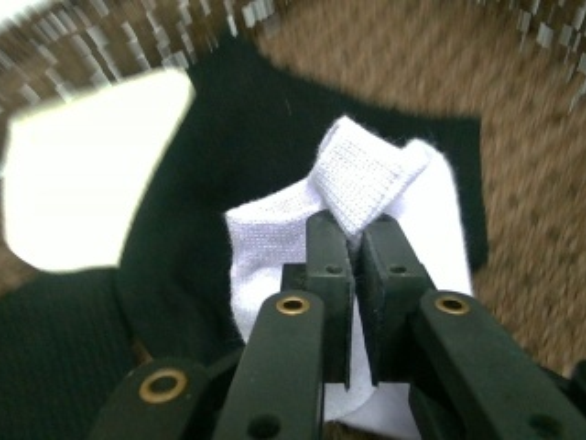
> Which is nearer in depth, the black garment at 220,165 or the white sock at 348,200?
The white sock is the nearer one.
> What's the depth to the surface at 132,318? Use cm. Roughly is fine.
Close to 15 centimetres.
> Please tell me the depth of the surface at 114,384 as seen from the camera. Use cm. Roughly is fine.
It's about 15 centimetres away.
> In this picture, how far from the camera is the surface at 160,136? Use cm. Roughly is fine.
Close to 17 centimetres.
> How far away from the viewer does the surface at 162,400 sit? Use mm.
53 millimetres, roughly.
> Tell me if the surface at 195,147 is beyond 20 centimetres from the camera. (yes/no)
No.
